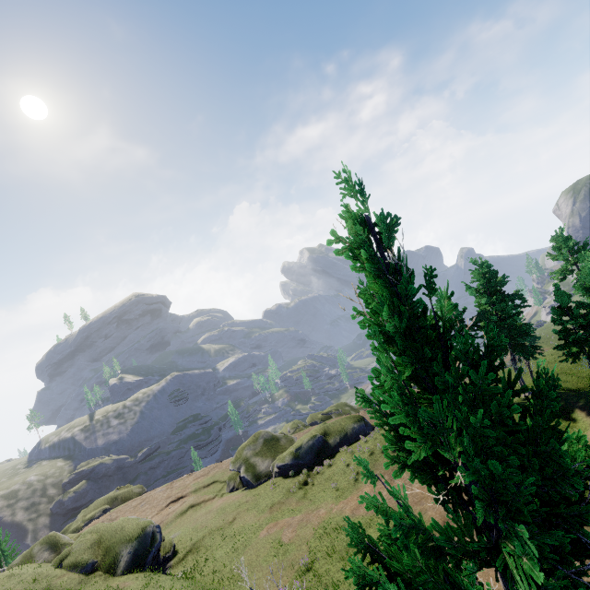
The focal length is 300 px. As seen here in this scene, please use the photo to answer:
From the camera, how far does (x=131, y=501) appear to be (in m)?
52.9

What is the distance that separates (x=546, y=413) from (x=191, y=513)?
48944 mm

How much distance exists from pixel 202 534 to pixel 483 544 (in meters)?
39.0

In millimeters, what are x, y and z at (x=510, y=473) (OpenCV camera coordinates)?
(1618, 1340, 2217)

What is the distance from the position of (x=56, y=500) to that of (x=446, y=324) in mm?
105717

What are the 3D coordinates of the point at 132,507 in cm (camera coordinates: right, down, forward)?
(-2780, 3631, 5041)

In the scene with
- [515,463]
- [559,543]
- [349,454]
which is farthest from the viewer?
[349,454]

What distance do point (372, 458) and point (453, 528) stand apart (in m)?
28.6

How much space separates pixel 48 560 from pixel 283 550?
95.0ft

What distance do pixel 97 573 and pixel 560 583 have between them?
1539 inches

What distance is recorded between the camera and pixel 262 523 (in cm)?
2784

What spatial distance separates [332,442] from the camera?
3384 centimetres

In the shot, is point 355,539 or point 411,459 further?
point 355,539

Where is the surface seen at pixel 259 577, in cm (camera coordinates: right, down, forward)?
(-252, 2007, 2095)

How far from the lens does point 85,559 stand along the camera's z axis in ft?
92.1

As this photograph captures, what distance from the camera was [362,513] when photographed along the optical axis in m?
22.4

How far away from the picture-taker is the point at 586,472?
291 centimetres

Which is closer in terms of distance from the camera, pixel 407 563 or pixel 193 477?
pixel 407 563

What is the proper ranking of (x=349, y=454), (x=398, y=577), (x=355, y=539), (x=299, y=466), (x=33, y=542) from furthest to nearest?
(x=33, y=542) → (x=299, y=466) → (x=349, y=454) → (x=355, y=539) → (x=398, y=577)

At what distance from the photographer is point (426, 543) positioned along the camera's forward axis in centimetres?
274

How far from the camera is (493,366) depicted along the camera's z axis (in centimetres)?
249

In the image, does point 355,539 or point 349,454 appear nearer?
point 355,539

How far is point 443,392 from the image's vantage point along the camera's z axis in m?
2.91
